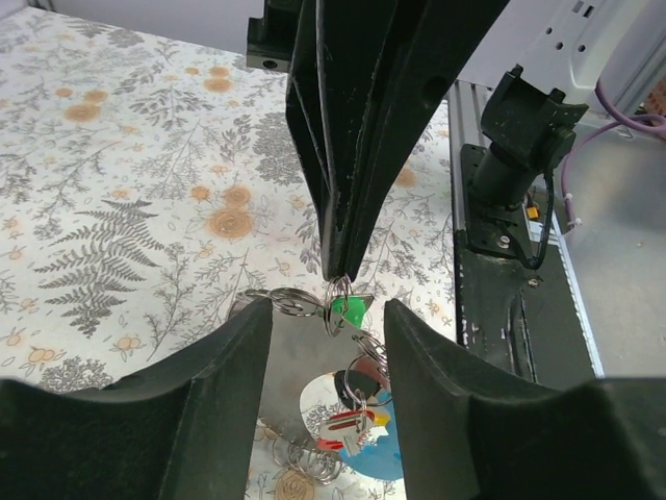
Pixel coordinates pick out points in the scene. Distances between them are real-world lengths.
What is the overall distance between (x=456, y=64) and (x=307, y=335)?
4.43 inches

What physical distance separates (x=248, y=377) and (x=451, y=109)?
0.62m

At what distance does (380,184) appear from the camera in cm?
13.6

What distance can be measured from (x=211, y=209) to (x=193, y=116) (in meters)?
0.18

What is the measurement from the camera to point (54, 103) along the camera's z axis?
1.630 feet

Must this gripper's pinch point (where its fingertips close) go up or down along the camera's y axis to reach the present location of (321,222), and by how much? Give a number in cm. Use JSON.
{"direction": "up", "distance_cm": 3.2}

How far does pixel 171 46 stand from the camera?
0.64 metres

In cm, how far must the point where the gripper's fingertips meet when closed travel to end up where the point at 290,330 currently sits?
2.8

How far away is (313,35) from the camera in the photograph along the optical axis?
13.1cm

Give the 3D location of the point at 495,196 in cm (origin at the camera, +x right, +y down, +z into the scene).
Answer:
(18.4, -6.8, 46.3)

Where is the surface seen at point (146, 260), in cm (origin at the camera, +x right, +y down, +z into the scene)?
(-17.2, 0.5, 36.6)

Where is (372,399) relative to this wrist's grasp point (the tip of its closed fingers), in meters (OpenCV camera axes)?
(0.019, 0.043, 0.024)

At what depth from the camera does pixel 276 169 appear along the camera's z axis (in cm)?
47.7

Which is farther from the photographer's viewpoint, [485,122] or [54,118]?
[54,118]

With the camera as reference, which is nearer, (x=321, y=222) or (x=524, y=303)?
(x=321, y=222)

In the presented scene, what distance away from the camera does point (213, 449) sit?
0.08 metres

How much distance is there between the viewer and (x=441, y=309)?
0.38 metres

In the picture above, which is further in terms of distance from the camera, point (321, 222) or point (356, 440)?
point (356, 440)

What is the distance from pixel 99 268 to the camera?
35.4 centimetres

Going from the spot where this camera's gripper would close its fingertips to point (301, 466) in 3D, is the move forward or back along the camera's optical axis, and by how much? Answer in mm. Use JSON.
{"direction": "forward", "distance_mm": 126}

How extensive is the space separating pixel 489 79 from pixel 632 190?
29.9 cm

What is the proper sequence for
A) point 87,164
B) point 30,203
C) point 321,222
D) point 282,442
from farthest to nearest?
point 87,164 → point 30,203 → point 282,442 → point 321,222

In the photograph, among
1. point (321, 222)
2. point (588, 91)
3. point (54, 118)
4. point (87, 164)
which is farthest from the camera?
point (54, 118)

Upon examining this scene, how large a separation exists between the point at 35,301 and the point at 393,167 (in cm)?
33.1

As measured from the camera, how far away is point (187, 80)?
577mm

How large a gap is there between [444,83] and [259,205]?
1.104 feet

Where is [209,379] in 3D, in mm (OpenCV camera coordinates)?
(-24, 24, 77)
